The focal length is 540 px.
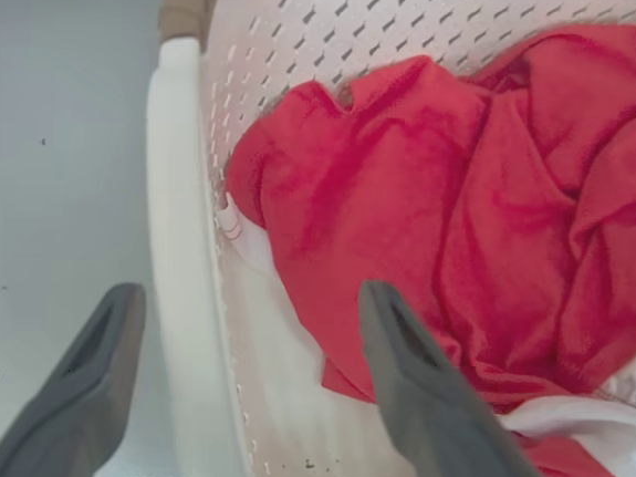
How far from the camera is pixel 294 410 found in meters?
0.246

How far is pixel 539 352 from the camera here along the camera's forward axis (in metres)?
0.222

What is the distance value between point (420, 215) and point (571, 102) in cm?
7.4

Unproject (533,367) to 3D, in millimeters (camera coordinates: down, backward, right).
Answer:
(51, -224, 85)

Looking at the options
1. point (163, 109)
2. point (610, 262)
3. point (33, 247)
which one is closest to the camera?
point (163, 109)

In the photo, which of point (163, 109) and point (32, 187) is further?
point (32, 187)

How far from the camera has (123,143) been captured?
0.801ft

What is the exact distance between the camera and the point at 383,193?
23.9 cm

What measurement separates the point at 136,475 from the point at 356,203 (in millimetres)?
156

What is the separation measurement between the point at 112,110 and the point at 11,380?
0.131 meters

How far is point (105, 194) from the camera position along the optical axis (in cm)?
24.1

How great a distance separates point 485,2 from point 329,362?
16.3 centimetres

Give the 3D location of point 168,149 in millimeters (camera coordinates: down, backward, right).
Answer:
(-17, -99, -28)

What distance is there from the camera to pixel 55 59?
0.789 feet

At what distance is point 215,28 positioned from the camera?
0.128 metres

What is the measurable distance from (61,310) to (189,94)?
172mm

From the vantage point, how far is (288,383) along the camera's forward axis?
0.246 metres

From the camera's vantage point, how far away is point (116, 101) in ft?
0.804

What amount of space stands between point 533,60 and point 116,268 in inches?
8.02

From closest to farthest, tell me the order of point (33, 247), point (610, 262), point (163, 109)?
point (163, 109)
point (610, 262)
point (33, 247)

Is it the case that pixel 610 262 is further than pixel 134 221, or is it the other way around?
pixel 134 221

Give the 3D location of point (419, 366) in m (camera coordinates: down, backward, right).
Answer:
(0.019, -0.081, 0.015)

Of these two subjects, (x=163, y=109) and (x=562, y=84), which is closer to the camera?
(x=163, y=109)
